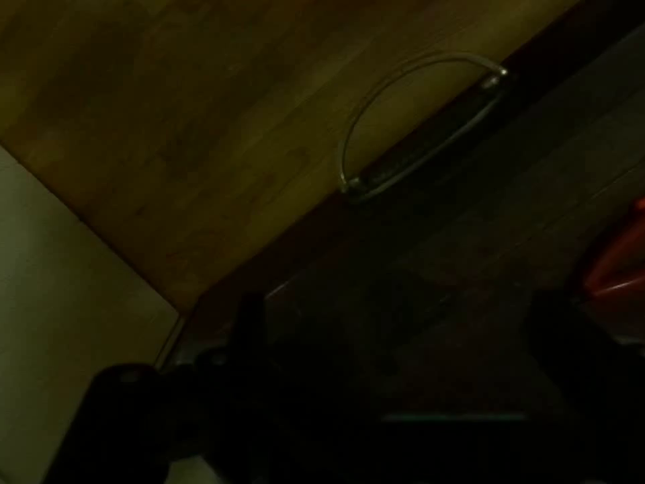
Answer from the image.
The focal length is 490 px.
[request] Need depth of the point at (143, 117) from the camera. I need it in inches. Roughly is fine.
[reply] 39 in
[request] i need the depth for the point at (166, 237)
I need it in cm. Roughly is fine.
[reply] 111 cm
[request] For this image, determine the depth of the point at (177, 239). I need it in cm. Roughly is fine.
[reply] 111 cm
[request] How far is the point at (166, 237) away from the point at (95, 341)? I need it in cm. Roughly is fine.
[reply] 29 cm
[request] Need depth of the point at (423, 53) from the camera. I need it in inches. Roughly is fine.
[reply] 37 in
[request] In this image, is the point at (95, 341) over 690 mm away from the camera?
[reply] yes
